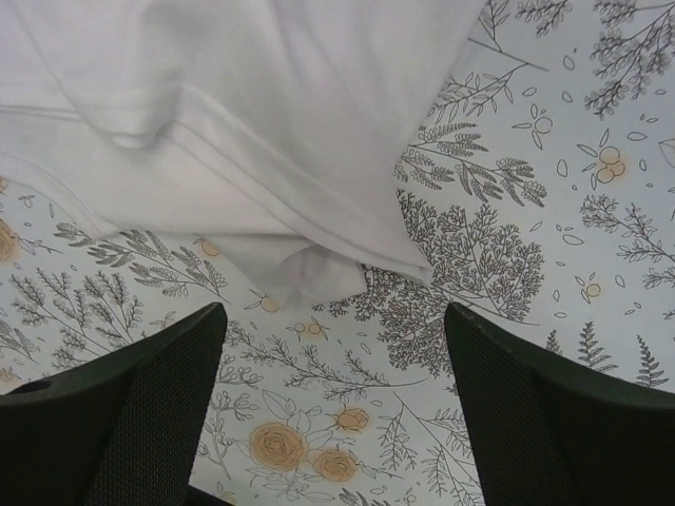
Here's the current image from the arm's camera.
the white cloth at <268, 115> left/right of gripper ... left
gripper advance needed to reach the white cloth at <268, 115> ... 9 centimeters
